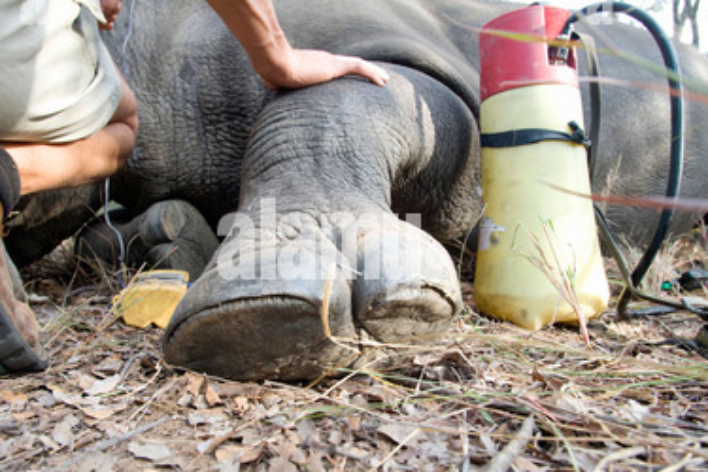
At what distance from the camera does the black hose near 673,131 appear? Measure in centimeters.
89.4 centimeters

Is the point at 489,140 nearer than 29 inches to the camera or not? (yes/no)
no

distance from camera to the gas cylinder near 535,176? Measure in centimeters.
92.8 centimeters

